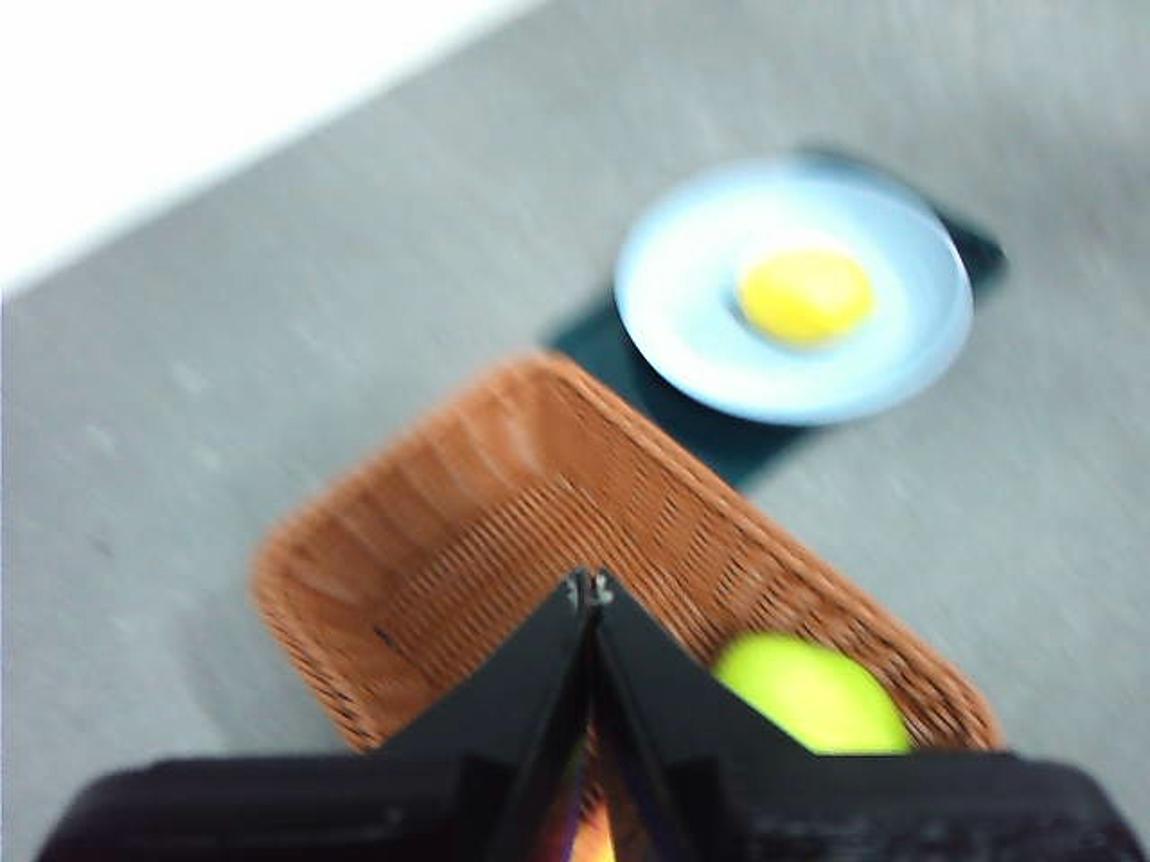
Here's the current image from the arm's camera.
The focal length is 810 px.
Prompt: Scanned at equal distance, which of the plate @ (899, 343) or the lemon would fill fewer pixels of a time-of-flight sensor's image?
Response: the lemon

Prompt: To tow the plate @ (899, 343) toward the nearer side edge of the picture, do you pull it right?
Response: yes

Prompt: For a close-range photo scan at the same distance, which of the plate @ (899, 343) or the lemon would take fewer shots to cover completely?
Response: the lemon

